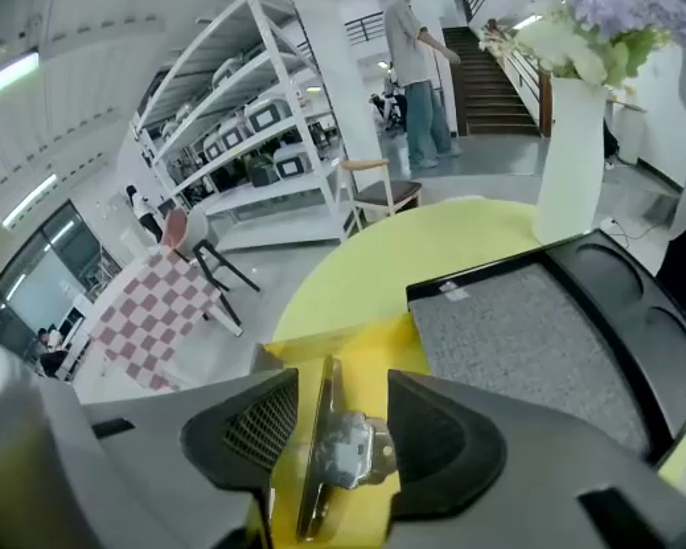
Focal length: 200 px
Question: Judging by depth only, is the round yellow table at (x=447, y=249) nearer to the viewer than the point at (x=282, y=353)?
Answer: no

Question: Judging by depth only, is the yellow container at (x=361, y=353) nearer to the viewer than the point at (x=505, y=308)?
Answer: no

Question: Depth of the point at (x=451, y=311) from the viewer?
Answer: Maybe 16.7cm.

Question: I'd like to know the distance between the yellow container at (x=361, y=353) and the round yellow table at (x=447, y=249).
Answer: They're about 23.3cm apart.

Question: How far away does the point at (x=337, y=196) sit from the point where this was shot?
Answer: Roughly 152.0cm.

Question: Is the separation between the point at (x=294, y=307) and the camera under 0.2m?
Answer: no

